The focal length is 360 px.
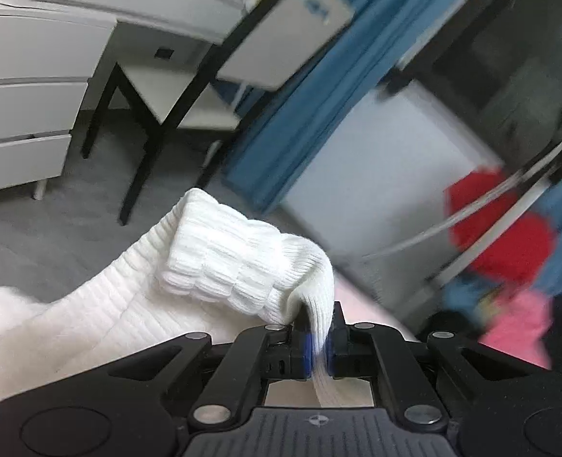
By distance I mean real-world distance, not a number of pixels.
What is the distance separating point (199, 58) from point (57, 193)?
2.943 feet

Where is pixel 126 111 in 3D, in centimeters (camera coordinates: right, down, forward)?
(-77.5, -56.2, 160.6)

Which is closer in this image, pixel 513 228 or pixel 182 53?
pixel 513 228

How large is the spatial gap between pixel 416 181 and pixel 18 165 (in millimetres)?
1450

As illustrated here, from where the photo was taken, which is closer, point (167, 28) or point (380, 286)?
point (167, 28)

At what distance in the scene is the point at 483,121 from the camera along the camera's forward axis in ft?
4.246

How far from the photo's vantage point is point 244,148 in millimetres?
1620

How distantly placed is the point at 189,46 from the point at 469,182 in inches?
50.16

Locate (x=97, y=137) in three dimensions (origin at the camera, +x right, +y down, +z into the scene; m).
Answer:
(-0.794, -0.379, 1.373)

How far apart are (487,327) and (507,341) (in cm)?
8.9

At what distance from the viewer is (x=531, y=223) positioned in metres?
0.929

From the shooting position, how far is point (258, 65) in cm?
94.2

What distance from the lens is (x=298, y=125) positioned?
61.05 inches

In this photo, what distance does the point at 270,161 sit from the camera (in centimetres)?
164.8

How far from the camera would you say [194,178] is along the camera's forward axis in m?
1.589

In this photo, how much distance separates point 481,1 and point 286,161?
115.6cm

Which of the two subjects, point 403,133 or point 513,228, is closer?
point 513,228

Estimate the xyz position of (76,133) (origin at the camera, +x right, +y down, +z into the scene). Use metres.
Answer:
(-0.865, -0.383, 1.296)

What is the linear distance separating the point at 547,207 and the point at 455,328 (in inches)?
23.56

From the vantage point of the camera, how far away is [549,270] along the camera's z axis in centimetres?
114.0

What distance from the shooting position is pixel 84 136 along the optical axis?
52.05 inches
